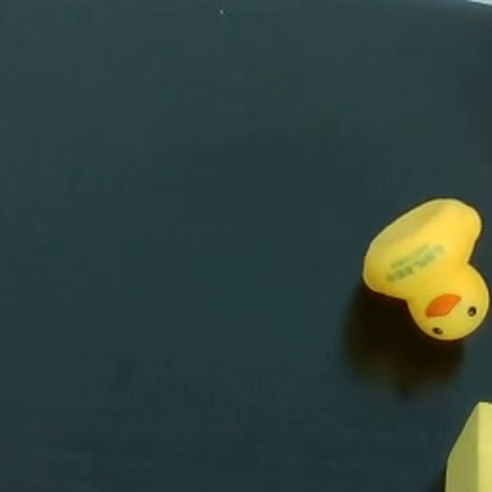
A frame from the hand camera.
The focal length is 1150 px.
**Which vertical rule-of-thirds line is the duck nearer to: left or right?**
Right.

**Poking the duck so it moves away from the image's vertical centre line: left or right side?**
Left.

